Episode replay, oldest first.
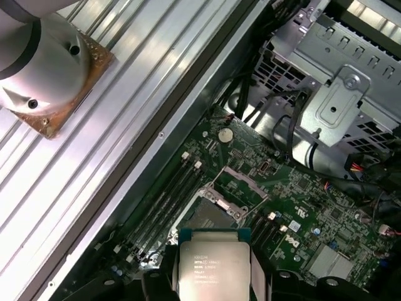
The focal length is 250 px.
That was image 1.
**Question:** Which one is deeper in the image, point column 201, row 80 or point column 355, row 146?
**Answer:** point column 355, row 146

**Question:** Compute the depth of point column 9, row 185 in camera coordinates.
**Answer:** 14.3 inches

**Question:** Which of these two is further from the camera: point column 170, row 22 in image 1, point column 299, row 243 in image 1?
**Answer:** point column 170, row 22 in image 1

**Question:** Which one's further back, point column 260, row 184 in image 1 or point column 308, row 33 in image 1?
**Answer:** point column 260, row 184 in image 1

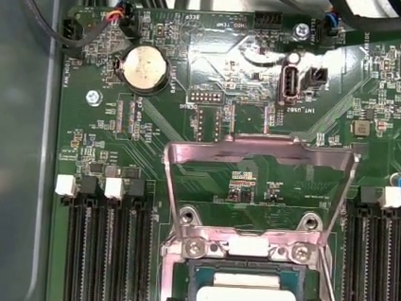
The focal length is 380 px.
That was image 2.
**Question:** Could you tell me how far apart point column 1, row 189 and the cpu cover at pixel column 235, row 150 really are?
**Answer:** 3.7 inches

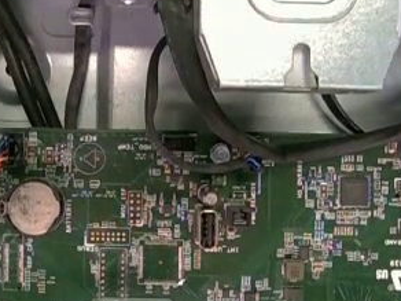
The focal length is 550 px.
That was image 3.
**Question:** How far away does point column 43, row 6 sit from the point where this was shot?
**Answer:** 8.7 inches

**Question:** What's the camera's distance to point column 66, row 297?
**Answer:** 8.1 inches

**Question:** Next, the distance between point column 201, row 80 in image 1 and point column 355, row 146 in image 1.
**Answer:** 10.2 inches

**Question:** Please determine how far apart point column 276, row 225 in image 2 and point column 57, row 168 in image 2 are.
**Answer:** 4.1 inches

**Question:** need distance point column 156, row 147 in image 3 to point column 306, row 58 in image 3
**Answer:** 3.5 inches

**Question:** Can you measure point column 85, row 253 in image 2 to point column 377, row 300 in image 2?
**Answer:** 5.2 inches

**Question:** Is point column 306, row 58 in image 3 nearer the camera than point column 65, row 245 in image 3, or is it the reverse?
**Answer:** point column 306, row 58 in image 3

